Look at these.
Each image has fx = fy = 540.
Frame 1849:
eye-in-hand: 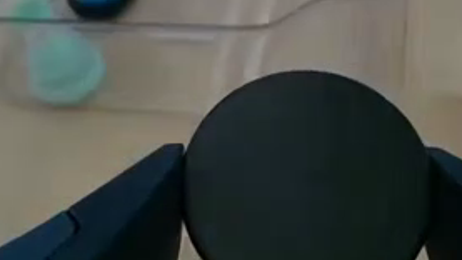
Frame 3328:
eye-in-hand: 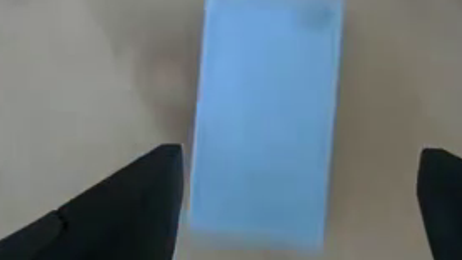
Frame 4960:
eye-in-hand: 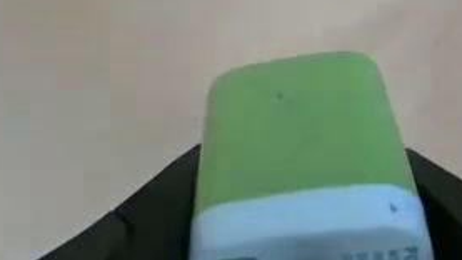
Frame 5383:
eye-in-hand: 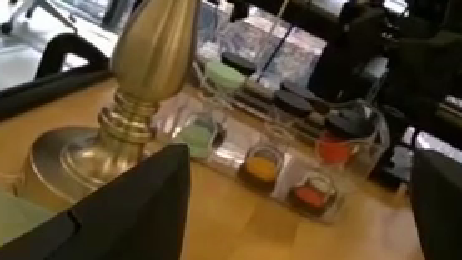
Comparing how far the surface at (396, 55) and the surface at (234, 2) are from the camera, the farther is the surface at (234, 2).
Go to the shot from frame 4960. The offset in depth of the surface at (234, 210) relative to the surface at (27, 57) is -5.1 cm.
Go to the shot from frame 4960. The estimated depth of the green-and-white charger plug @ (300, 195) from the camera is 7.0 cm.
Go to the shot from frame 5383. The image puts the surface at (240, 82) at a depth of 57.2 cm.
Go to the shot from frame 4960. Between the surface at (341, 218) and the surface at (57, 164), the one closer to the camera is the surface at (341, 218).
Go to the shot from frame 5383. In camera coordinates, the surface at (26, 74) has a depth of 272.1 cm.
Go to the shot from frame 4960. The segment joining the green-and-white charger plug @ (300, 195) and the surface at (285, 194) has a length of 0.2 cm.
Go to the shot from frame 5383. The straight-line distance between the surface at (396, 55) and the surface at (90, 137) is 32.4 cm.
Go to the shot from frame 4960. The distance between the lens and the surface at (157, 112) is 13.7 cm.
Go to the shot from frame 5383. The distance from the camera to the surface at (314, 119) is 60.2 cm.
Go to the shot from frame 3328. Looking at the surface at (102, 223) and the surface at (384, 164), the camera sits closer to the surface at (102, 223).
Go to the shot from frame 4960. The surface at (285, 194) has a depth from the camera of 7.0 cm.
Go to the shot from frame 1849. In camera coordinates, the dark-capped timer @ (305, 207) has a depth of 9.6 cm.
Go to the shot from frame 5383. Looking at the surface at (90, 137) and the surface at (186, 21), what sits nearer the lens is the surface at (186, 21).
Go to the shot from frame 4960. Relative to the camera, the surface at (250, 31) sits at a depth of 13.8 cm.
